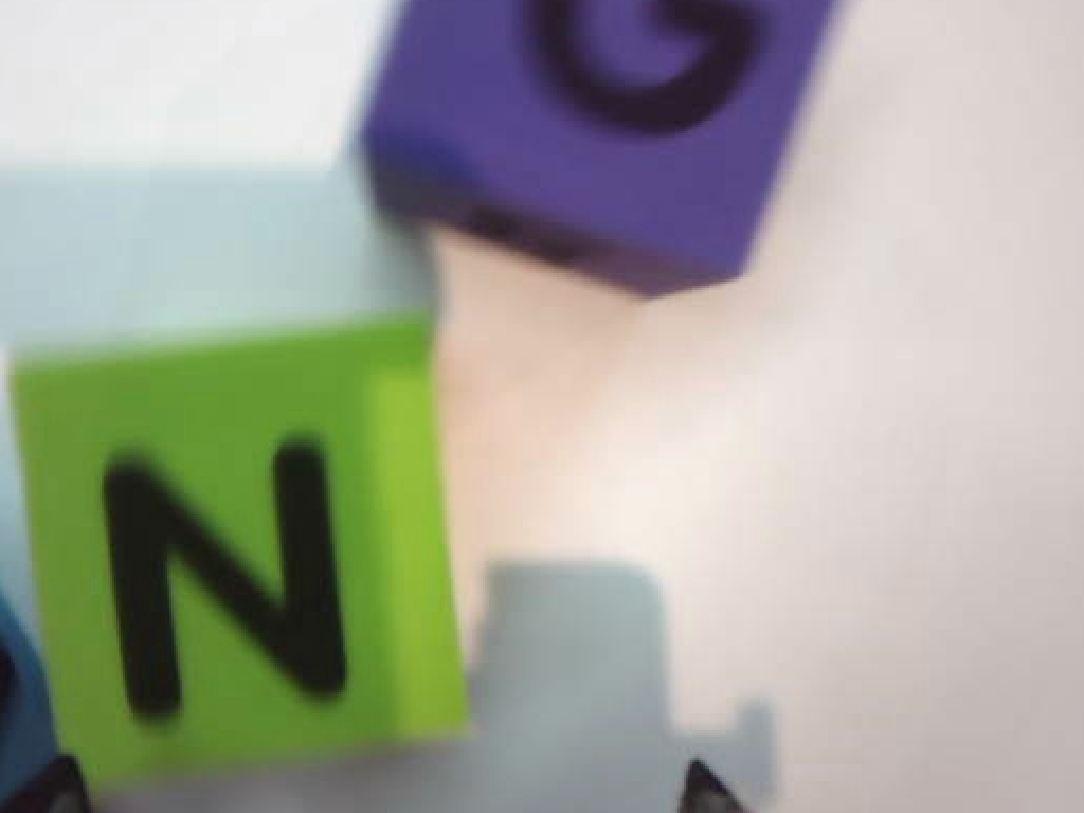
How about the lime green block at [208, 413], does it exceed 3 centimetres across? True or false?
=> True.
